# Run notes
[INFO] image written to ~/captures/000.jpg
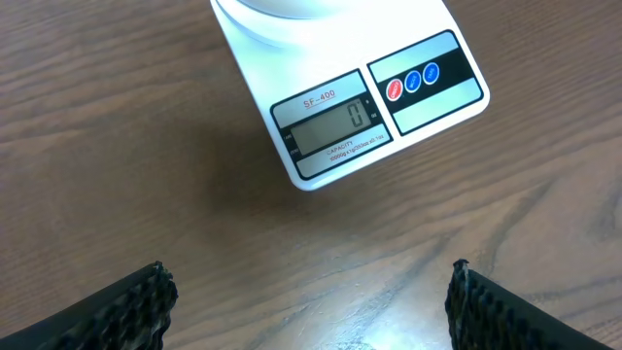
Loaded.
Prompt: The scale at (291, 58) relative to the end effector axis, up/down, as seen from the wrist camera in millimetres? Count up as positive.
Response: 49

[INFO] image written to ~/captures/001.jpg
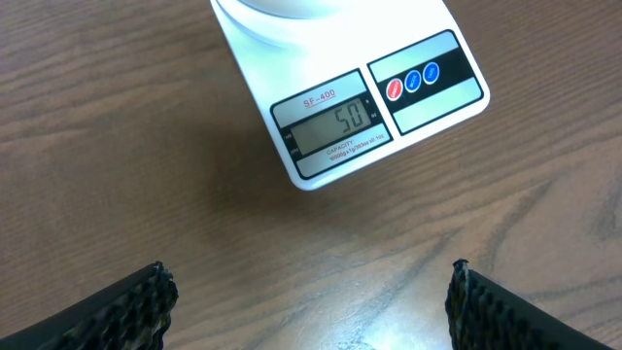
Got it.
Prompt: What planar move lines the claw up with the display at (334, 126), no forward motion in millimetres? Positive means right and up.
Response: (14, 8)

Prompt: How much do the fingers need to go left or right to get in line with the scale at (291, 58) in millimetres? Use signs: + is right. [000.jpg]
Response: -15

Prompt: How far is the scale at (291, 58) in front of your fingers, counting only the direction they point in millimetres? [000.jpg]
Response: 158

